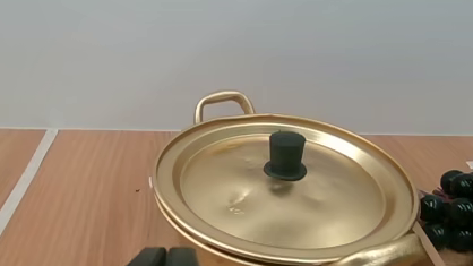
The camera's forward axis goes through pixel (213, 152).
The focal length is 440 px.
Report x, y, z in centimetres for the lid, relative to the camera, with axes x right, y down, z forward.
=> [0.8, 2.4, 27.7]
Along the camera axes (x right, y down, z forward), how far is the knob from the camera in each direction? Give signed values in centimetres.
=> [4.6, 0.2, 27.7]
